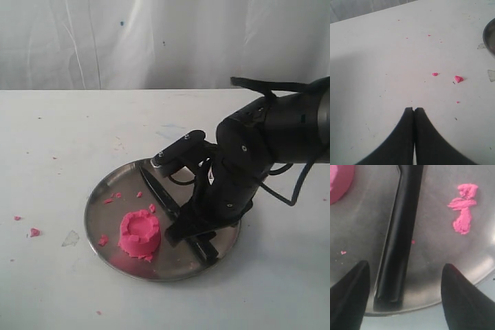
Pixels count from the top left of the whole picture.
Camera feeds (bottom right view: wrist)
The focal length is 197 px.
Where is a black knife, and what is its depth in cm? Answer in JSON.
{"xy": [400, 227], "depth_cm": 15.0}
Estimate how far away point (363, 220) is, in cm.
15.7
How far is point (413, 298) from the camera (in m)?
0.160
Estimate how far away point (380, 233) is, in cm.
15.9
